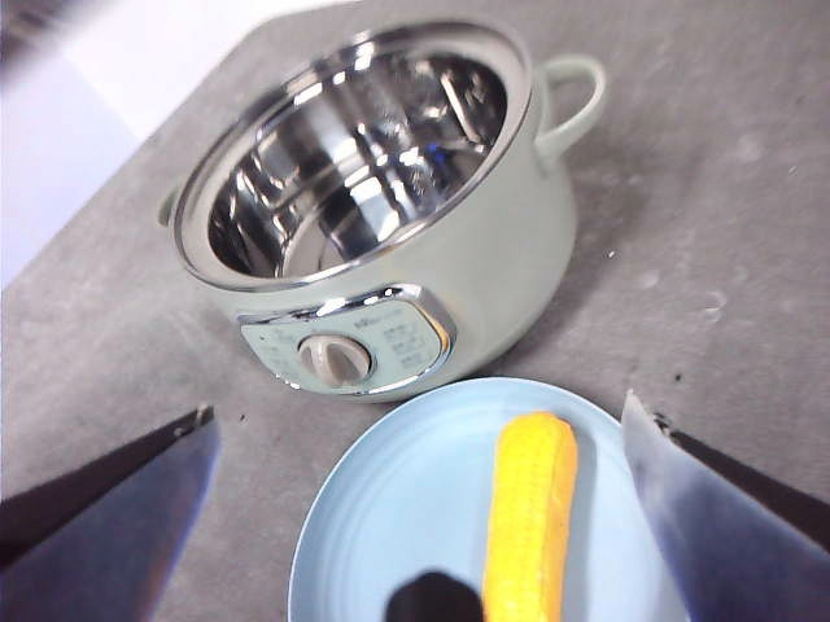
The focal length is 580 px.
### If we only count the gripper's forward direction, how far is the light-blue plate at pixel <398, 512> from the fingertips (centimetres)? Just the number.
15.5

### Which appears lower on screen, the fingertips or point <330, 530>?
point <330, 530>

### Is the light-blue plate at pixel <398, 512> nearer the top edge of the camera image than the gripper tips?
no

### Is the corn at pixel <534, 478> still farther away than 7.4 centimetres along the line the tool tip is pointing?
yes

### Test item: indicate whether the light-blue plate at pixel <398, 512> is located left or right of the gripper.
left

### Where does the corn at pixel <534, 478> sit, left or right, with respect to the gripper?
right

